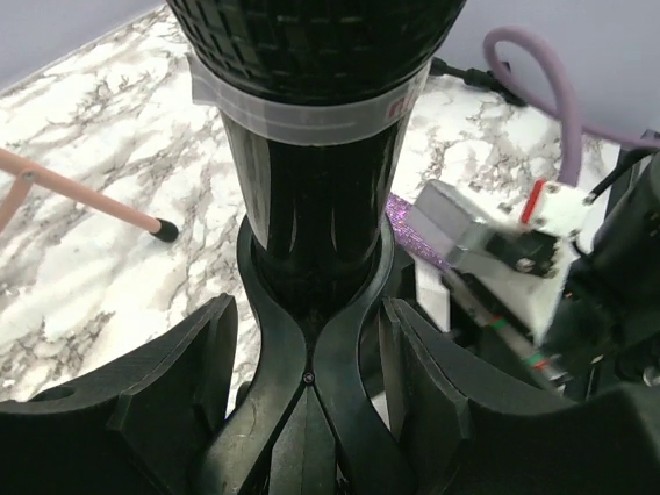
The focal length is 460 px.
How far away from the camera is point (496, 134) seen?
609 millimetres

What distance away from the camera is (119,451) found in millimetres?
68

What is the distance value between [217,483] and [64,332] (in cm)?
35.1

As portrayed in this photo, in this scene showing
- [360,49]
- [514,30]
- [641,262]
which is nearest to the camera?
[360,49]

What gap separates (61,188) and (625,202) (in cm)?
36.2

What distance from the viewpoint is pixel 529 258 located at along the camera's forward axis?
0.183 meters

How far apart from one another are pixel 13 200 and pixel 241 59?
32.5cm

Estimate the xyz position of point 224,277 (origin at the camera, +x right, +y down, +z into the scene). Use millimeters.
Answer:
(-100, 28, 431)

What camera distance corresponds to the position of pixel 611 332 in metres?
0.238

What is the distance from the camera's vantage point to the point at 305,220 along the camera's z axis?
0.096m

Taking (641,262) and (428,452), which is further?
(641,262)

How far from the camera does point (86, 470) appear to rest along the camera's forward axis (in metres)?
0.060

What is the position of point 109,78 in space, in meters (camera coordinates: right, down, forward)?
(-0.289, -0.222, 0.595)

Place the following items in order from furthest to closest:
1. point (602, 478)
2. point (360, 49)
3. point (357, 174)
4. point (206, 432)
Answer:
point (206, 432) > point (357, 174) > point (360, 49) > point (602, 478)

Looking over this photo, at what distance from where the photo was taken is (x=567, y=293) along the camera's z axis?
0.800 ft

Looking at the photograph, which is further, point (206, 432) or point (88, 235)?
point (88, 235)

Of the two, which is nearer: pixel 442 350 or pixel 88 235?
pixel 442 350

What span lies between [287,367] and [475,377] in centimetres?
4.7

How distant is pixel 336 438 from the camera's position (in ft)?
0.333

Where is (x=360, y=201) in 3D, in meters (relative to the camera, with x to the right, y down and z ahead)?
(0.006, -0.009, 0.095)

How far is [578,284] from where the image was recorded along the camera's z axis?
245 mm

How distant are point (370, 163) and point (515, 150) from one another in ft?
1.866

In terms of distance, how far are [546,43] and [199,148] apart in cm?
47.4
